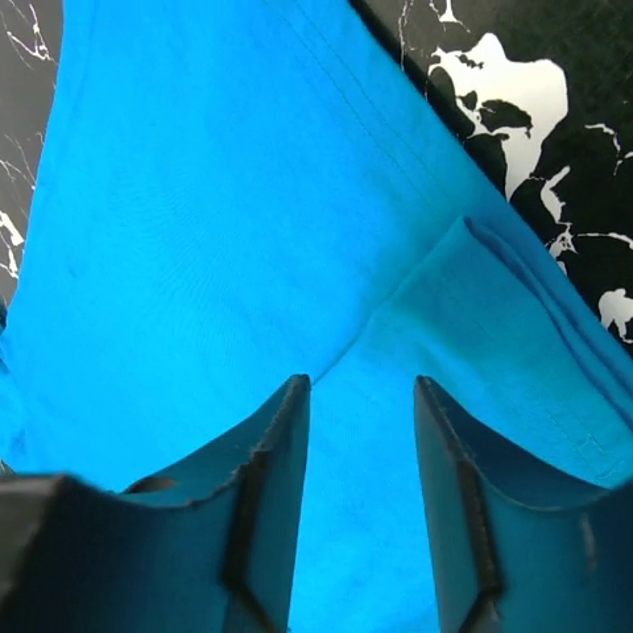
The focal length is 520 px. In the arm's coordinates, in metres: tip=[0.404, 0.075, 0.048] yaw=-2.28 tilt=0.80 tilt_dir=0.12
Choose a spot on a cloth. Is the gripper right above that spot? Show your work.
Cloth: at (253, 197)
Spot straight below the gripper: (421, 351)
Offset right in the picture ≈ -0.074 m
Offset up in the picture ≈ 0.046 m
Picture right, in the arm's axes = (cos(yaw), sin(yaw)) = (cos(-2.28), sin(-2.28)) = (-0.651, -0.759)
Picture up, in the arm's axes = (-sin(yaw), cos(yaw)) = (0.759, -0.651)
Move = offset right · picture right + offset up · picture up = -0.074 · (-0.651, -0.759) + 0.046 · (0.759, -0.651) = (0.083, 0.026) m
New position = tip + move = (0.404, 0.075) + (0.083, 0.026) = (0.487, 0.101) m
Length of the move = √(0.083² + 0.026²) = 0.087 m
Lined up (within 0.02 m)? 0.087 ≥ 0.02, so no
